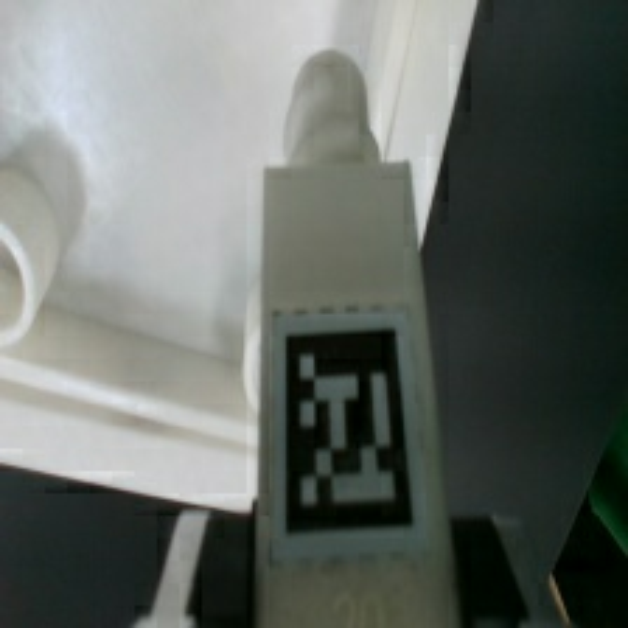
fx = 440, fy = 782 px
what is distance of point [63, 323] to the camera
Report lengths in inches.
7.8
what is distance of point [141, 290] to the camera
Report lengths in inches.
8.0
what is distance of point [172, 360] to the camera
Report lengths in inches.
8.1
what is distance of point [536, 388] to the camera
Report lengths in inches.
9.7
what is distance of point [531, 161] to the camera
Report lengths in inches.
8.1
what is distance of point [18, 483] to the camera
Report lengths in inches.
9.1
